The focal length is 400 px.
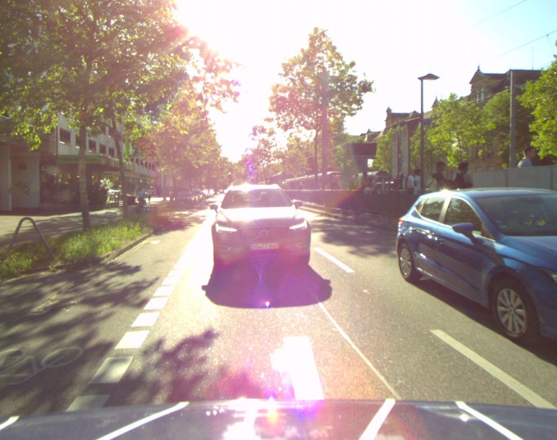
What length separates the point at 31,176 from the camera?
28.5 m

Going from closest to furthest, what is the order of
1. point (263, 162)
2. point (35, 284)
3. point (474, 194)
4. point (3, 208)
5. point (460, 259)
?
1. point (460, 259)
2. point (35, 284)
3. point (474, 194)
4. point (3, 208)
5. point (263, 162)

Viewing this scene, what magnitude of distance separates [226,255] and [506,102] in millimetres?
53356

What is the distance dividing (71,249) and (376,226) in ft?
33.7

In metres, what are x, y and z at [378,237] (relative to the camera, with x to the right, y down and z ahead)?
(3.09, 0.53, 12.90)

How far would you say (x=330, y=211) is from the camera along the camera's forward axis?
22.3m

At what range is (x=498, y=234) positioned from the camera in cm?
569

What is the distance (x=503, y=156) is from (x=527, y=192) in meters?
49.8

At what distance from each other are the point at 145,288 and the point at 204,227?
10.5 metres

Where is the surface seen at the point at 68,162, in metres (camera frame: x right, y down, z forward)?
(-16.05, -4.34, 29.29)

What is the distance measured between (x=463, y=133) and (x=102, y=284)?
28.9 meters

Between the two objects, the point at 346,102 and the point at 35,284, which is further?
the point at 346,102

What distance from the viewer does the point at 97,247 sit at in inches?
390

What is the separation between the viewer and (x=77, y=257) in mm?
8384

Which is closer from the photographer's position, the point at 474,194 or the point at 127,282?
the point at 127,282

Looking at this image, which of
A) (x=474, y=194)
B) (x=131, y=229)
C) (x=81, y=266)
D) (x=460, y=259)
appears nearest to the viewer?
(x=460, y=259)

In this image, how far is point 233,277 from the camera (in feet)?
25.2

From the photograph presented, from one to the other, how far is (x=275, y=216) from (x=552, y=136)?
34096 millimetres

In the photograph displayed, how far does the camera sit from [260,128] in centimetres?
6147

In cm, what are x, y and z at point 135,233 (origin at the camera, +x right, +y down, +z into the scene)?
(-477, 45, 1294)

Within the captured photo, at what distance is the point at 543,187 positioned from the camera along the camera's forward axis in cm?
795

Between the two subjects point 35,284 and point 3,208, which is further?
point 3,208

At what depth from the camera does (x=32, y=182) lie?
93.8ft
